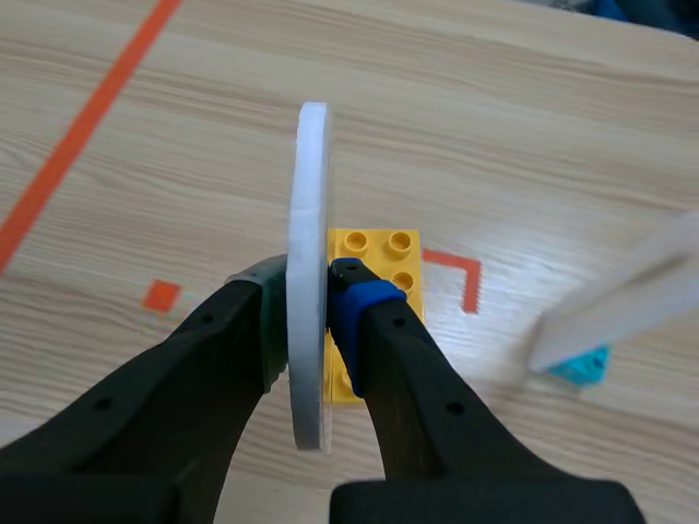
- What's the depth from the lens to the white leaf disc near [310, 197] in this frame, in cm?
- About 8.8 centimetres.
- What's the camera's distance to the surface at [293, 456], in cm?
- Close to 24.1 centimetres.
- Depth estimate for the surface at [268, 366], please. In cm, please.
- Looks like 10.7 centimetres.
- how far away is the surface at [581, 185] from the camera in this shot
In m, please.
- It's about 0.342 metres away.
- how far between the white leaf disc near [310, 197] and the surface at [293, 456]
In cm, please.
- My estimate is 19.9 centimetres.
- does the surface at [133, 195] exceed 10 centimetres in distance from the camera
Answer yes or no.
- yes
